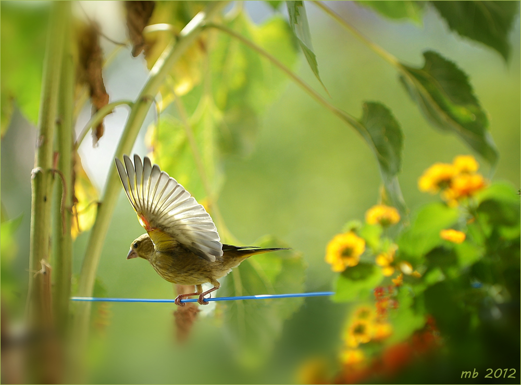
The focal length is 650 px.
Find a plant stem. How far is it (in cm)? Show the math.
Location: (66, 184)
Opposite edges: (61, 330), (69, 7)
Apparent size = √((69 - 61)² + (330 - 7)²) = 323 px
Real size ≈ 31.9 cm
Distance = focal length × real size / apparent size = 650 × 31.9 / 323 = 64.2 cm
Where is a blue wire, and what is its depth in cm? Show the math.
Location: (208, 299)
Opposite edges: (72, 299), (333, 293)
Apparent size = √((333 - 72)² + (299 - 293)²) = 261 px
Real size ≈ 22.1 cm
Distance = focal length × real size / apparent size = 650 × 22.1 / 261 = 55.0 cm
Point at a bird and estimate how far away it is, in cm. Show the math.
Location: (177, 231)
Opposite edges: (116, 157), (219, 285)
Apparent size = √((219 - 116)² + (285 - 157)²) = 164 px
Real size ≈ 13.7 cm
Distance = focal length × real size / apparent size = 650 × 13.7 / 164 = 54.3 cm
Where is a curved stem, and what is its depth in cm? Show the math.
Location: (287, 72)
Opposite edges: (208, 22), (357, 123)
Apparent size = √((357 - 208)² + (123 - 22)²) = 180 px
Real size ≈ 20.8 cm
Distance = focal length × real size / apparent size = 650 × 20.8 / 180 = 75.1 cm
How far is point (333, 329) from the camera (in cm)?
58.0
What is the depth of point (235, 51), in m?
1.07
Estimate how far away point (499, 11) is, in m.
0.83
